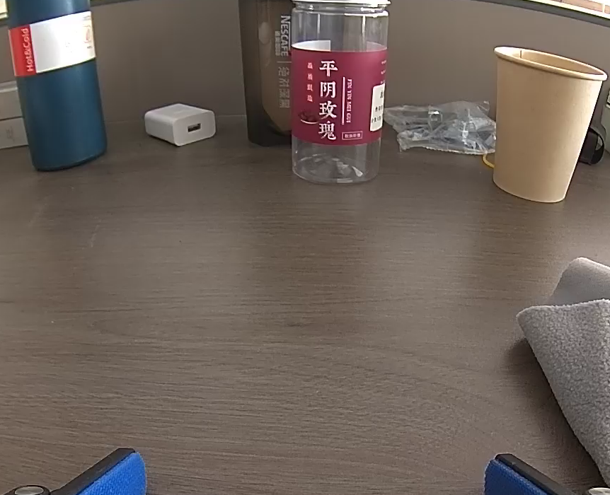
Of the two, point (184, 181) and point (462, 460), which is closest to the camera?
a: point (462, 460) b: point (184, 181)
Answer: a
From the camera's point of view, is point (300, 423) or point (177, 119) farther away?
a: point (300, 423) b: point (177, 119)
Answer: b
What's the distance to point (139, 373) from the camera position?
a: 38 centimeters b: 19 centimeters c: 74 centimeters
Answer: b
the depth at point (379, 295)?
a: 24 centimeters b: 44 centimeters
Answer: a
What's the depth to point (84, 85)?
a: 80 centimeters b: 38 centimeters c: 166 centimeters
Answer: b
